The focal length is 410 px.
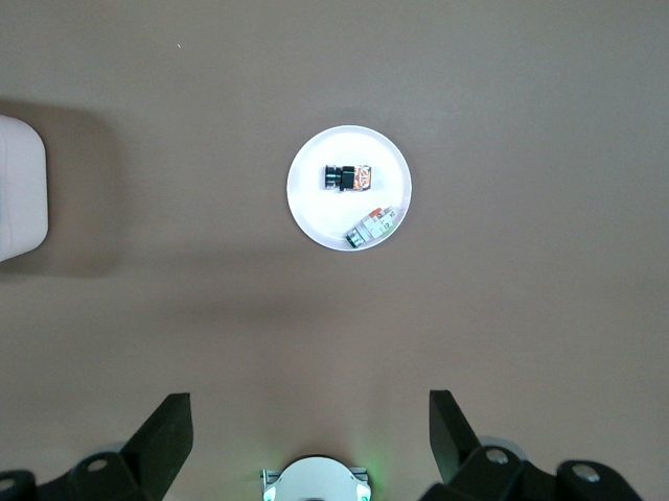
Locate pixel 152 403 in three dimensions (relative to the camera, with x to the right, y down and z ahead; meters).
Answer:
(-0.311, 0.255, 0.676)

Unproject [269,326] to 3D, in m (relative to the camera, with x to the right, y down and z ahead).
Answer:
(-0.109, 0.120, 0.653)

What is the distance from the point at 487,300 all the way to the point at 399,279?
0.484 feet

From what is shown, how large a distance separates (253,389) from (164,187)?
0.356 meters

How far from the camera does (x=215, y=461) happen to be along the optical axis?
2.295 ft

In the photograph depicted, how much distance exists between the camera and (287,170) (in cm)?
60.8

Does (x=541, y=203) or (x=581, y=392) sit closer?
(x=541, y=203)

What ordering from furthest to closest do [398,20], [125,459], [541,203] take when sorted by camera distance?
[541,203]
[398,20]
[125,459]

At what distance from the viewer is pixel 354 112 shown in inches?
23.36

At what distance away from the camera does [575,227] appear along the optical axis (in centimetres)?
62.9

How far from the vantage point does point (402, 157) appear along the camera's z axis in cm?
59.4

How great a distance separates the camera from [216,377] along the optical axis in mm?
669

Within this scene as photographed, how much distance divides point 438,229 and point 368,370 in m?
0.258

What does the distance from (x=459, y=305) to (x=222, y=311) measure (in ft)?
1.251

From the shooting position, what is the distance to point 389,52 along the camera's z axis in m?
0.578

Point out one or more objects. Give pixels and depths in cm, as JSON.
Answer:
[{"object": "switch", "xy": [348, 177], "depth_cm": 59.3}]

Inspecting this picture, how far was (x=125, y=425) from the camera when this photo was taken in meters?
0.684

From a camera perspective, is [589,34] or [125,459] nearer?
[125,459]
